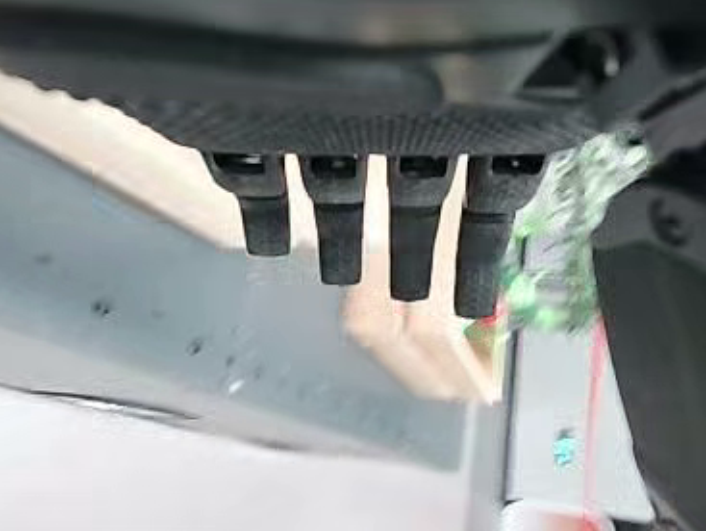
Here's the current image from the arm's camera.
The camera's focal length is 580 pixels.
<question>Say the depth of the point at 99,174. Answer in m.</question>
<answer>0.346 meters.</answer>
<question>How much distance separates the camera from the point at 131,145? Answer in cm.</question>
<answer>31.0 centimeters.</answer>
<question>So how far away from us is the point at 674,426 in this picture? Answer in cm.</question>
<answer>7.5 centimeters.</answer>
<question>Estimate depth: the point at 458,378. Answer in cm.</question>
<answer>74.0 centimeters.</answer>
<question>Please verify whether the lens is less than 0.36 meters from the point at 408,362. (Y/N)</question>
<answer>N.</answer>
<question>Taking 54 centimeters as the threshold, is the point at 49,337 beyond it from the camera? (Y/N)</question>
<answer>N.</answer>
